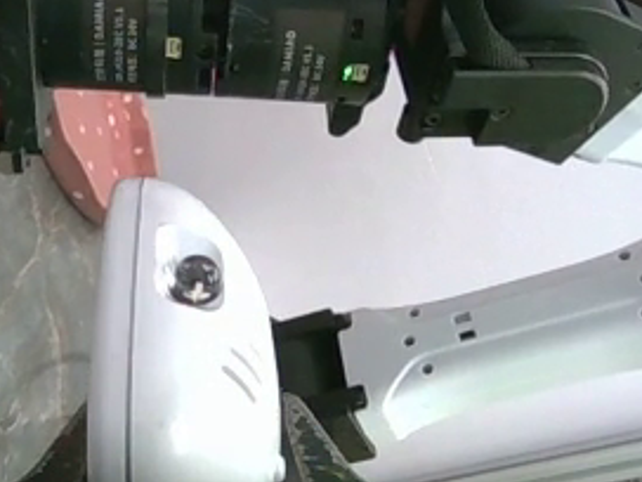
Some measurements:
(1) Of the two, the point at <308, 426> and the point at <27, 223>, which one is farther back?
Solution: point at <27, 223>
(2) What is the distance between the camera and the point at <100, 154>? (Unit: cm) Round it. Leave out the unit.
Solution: 63
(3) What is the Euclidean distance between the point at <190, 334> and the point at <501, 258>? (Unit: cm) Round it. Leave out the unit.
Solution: 77
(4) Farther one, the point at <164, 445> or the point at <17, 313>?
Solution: point at <17, 313>
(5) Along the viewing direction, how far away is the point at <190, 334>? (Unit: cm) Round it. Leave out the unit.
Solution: 9
